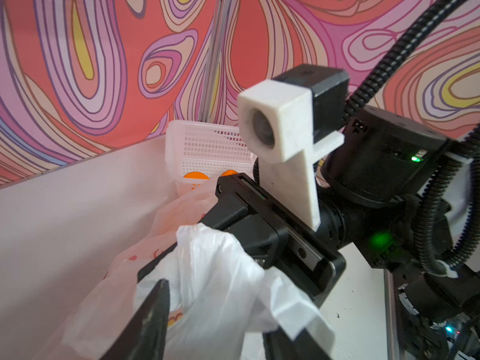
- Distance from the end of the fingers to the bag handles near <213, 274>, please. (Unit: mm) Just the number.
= 9
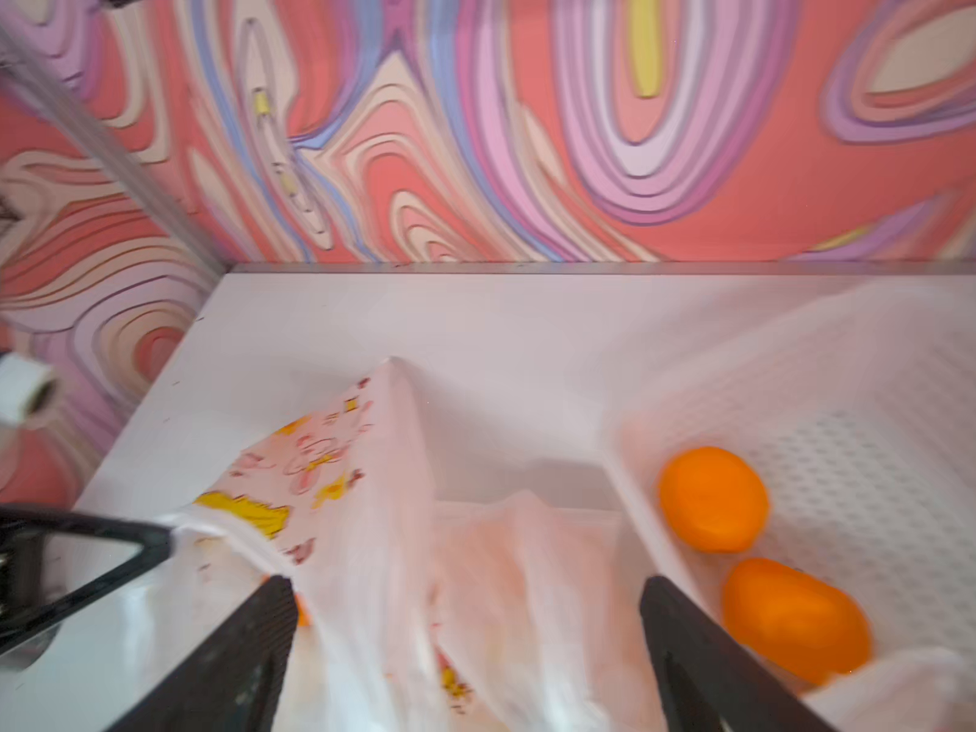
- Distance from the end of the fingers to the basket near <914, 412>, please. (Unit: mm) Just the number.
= 405
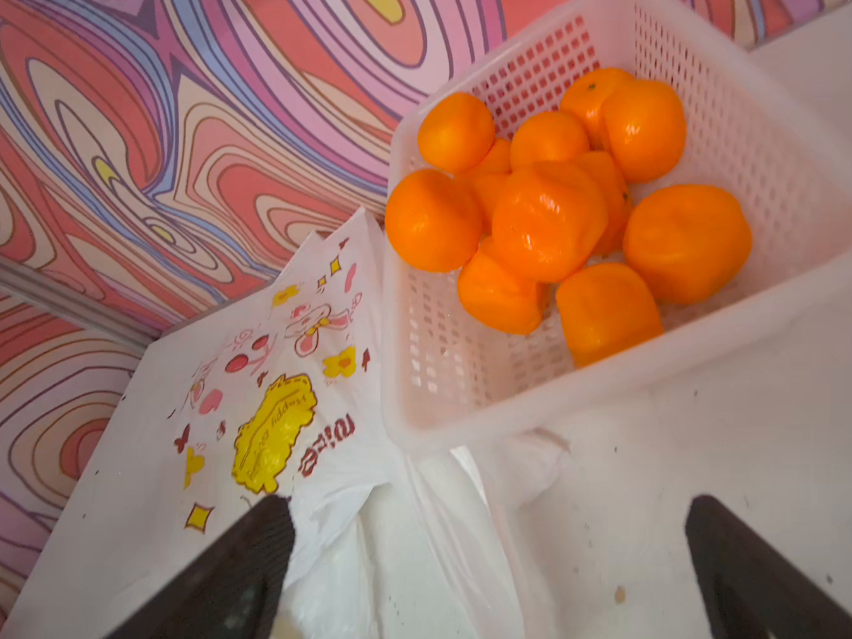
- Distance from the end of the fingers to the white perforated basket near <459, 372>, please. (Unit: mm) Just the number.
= 209
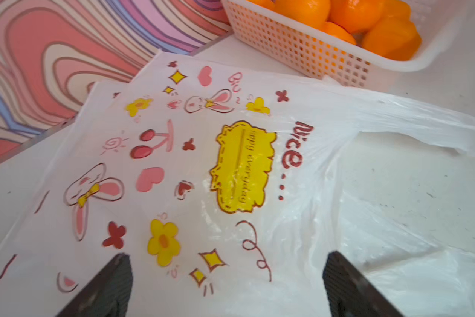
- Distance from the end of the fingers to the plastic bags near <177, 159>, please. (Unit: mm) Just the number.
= 201
